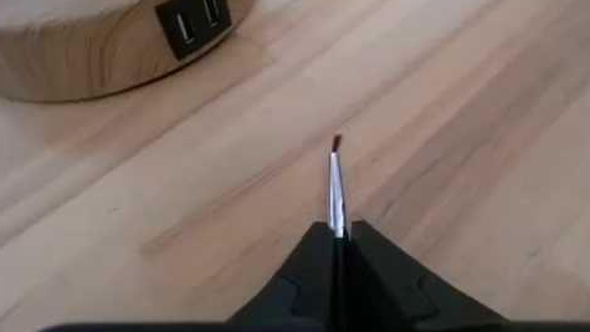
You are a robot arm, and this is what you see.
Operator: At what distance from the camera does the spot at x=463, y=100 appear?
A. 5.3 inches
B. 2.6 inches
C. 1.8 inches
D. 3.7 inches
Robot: D
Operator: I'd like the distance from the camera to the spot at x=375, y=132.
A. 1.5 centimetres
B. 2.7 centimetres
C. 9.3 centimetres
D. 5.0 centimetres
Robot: C
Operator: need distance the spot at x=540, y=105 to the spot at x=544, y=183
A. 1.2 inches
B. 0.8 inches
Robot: B
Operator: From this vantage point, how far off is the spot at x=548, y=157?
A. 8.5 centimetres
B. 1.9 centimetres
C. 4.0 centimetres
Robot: A
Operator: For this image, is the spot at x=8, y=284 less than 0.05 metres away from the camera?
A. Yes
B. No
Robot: B
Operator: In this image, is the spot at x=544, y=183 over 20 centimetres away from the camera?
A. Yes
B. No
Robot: B
